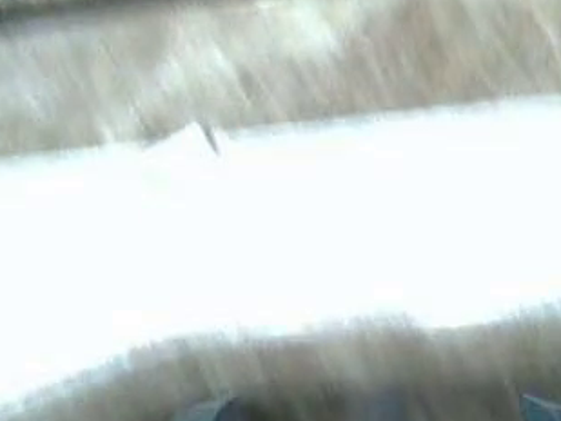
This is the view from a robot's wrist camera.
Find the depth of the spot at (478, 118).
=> 64.7 centimeters
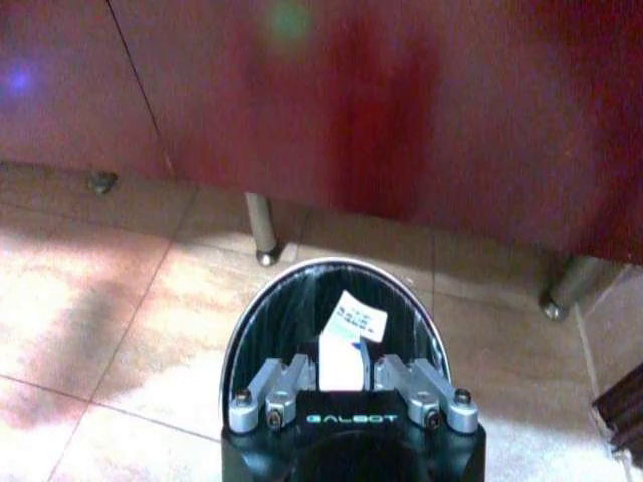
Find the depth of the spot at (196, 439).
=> 56.8 centimeters
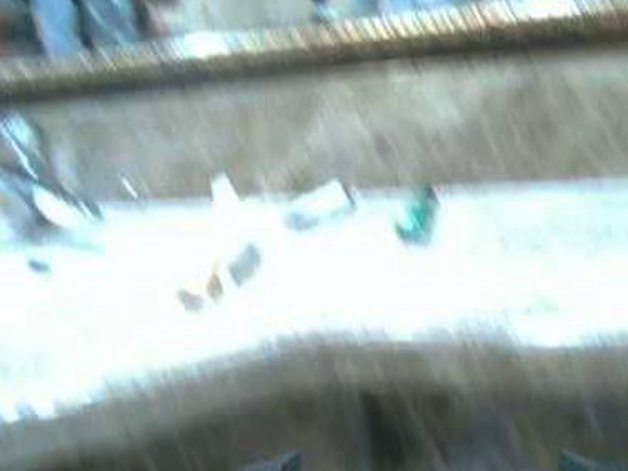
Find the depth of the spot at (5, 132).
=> 82.9 centimeters
